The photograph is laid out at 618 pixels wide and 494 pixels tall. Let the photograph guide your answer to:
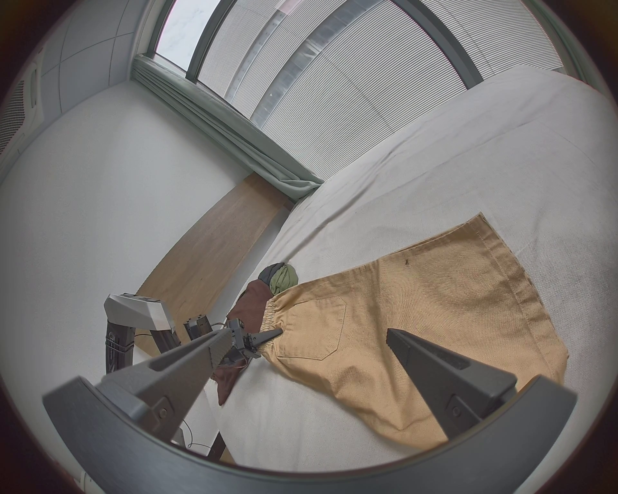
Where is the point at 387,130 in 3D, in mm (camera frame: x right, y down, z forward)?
(509, -759, 875)

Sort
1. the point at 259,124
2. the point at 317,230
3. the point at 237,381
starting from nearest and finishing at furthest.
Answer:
the point at 237,381 → the point at 317,230 → the point at 259,124

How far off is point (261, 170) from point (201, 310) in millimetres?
1082

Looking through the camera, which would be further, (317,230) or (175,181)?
(175,181)

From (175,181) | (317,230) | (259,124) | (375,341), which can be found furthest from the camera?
(259,124)

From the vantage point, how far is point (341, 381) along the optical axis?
176 mm

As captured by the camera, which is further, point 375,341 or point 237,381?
point 237,381

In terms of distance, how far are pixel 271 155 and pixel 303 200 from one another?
1.405ft

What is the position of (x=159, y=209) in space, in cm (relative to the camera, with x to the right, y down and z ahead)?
(-94.6, -24.4, 82.0)

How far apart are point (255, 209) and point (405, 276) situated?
3.923 feet

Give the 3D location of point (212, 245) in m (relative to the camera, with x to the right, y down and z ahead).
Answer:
(-0.602, -0.011, 0.952)

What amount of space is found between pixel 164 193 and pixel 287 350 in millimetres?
1228

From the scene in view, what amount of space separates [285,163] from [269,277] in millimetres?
968

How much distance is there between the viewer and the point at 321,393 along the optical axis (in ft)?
0.686

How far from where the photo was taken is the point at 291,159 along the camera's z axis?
1171mm

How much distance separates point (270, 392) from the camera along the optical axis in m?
0.276

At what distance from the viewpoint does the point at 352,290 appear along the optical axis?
298 mm

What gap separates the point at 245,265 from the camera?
41.30 inches

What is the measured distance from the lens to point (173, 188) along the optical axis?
0.909 m

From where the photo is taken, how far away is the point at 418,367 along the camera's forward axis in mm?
58

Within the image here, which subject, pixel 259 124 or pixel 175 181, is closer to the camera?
pixel 175 181

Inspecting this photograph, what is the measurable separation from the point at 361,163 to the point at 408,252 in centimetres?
79.4

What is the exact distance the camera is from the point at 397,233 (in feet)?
1.034
